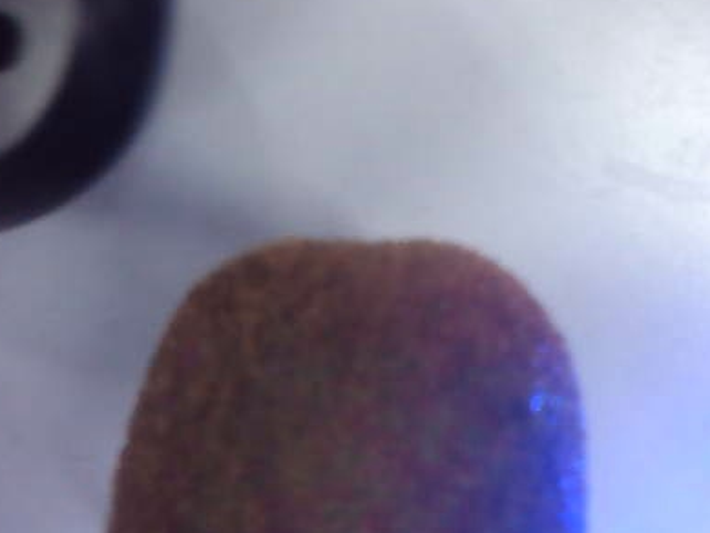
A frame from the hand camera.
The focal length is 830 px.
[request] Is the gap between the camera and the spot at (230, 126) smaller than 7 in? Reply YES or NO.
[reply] YES.
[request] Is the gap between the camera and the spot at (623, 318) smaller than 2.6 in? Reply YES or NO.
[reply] NO.
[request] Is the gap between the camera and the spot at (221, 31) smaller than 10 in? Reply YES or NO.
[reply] YES.
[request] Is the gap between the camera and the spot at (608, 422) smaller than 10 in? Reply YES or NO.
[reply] YES.
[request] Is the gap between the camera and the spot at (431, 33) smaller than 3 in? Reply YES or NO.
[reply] NO.
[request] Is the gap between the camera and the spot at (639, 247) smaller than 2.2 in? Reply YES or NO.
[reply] NO.
